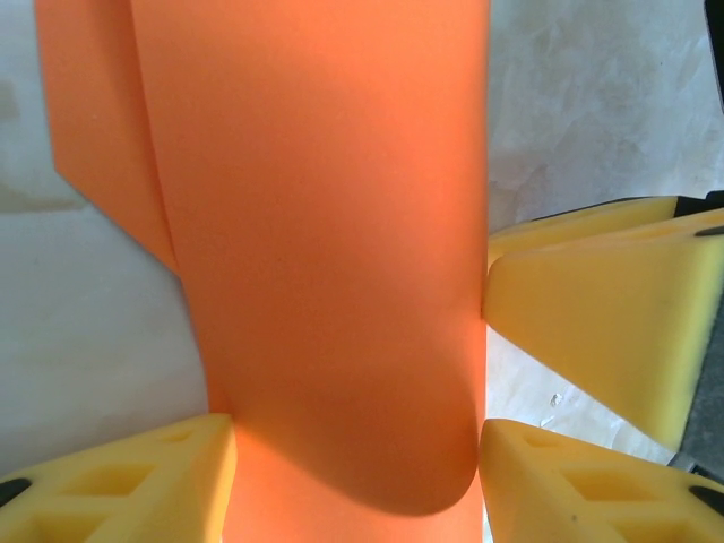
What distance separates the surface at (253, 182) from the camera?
From where the picture was taken, the surface at (253, 182) is about 8.5 centimeters away.
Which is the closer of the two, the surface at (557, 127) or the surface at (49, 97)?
In the comparison between the surface at (557, 127) and the surface at (49, 97), the closer to the camera is the surface at (49, 97).
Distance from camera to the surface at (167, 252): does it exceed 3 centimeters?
yes
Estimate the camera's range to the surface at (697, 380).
Along the camera's viewing axis, the surface at (697, 380) is 6.1 centimeters out.
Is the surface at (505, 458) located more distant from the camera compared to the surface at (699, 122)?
no
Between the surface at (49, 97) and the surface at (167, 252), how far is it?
The surface at (167, 252) and the surface at (49, 97) sit about 2.9 centimeters from each other.
